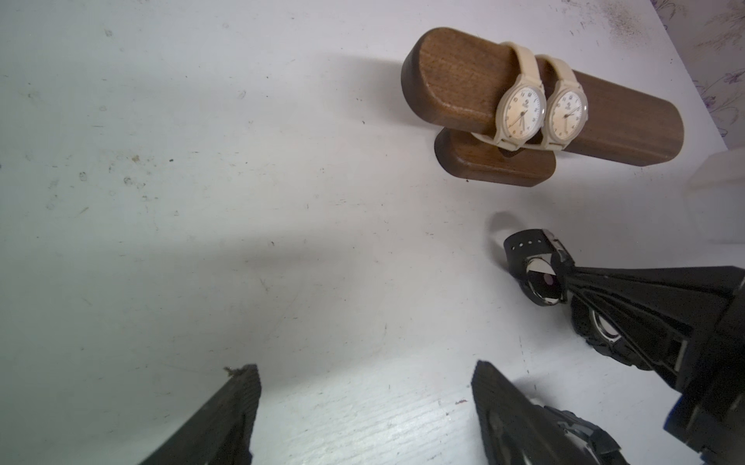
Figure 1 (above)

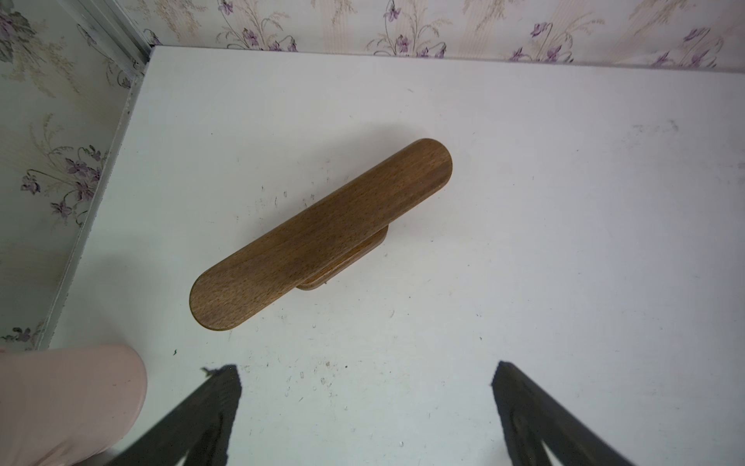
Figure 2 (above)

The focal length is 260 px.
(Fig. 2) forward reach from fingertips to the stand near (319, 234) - 13.5 cm.
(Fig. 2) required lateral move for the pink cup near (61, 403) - Left.
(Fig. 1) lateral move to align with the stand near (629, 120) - 20.1 cm to the right.
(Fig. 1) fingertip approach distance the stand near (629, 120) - 15.1 cm.
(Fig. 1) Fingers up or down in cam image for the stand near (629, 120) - Up.
